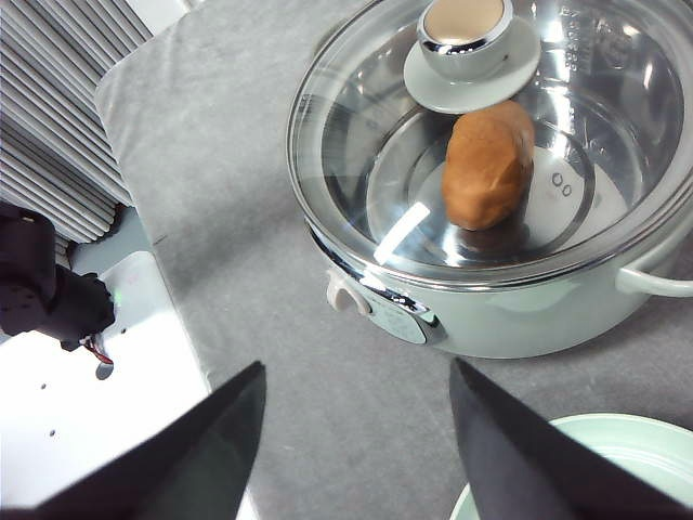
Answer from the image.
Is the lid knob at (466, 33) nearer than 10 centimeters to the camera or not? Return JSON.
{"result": false}
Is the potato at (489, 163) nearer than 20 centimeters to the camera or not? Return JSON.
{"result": false}
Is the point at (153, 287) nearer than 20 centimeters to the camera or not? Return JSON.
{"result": false}
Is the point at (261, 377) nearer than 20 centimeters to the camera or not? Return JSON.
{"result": true}
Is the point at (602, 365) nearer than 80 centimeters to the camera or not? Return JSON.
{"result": true}
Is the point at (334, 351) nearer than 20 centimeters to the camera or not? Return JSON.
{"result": false}
